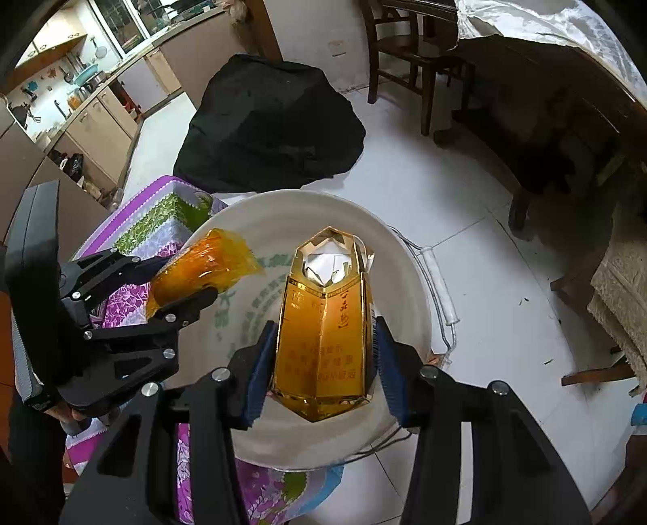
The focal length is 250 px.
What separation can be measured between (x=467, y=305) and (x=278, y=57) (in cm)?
139.0

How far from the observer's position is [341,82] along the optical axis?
1182 mm

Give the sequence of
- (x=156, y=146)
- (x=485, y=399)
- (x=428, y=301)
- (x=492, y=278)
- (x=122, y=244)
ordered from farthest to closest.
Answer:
(x=156, y=146) > (x=492, y=278) > (x=122, y=244) > (x=428, y=301) > (x=485, y=399)

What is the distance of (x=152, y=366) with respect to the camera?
10.2 centimetres

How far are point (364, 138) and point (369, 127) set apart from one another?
105mm

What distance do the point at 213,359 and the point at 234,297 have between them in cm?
9.0

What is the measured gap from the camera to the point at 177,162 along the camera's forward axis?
1080 millimetres

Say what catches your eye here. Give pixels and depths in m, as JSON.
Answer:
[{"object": "wrapper", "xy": [202, 273], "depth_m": 0.156}, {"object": "opened gold carton", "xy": [324, 335], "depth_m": 0.127}]

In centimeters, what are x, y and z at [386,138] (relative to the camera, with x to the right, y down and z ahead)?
(28.3, -59.4, 101.9)

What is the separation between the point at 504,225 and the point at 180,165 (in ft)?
4.950

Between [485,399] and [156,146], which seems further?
[156,146]

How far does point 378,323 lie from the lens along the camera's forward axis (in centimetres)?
11.3

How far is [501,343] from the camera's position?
1.993ft

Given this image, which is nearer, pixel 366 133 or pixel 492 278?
pixel 492 278

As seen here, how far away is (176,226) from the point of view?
0.331 metres

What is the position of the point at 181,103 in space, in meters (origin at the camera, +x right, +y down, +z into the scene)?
(-1.487, -1.684, 1.818)

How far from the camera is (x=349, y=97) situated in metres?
1.215

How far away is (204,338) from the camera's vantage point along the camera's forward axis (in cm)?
25.7
